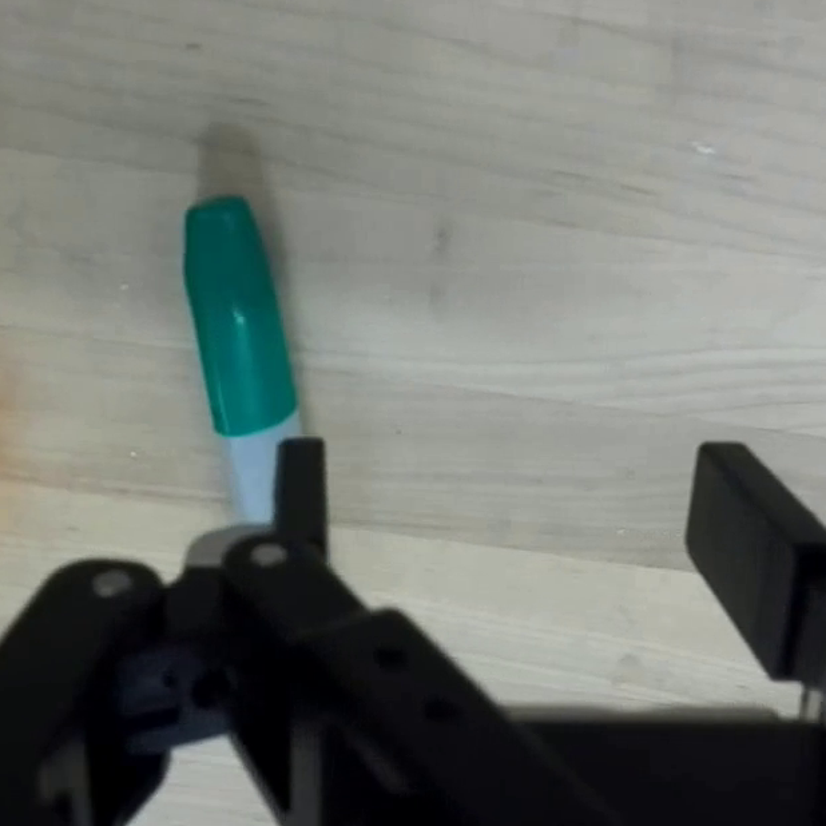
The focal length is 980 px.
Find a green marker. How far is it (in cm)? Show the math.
Position in the image: (230, 289)
Endpoints: (202, 367), (287, 351)
Apparent size = sqrt((287 - 202)^2 + (367 - 351)^2) = 86 px
Real size ≈ 2.0 cm
Distance = focal length * real size / apparent size = 980 * 2.0 / 86 = 22.8 cm
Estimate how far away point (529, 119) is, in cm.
21.3
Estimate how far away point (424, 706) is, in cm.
8.8
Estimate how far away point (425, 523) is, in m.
0.254
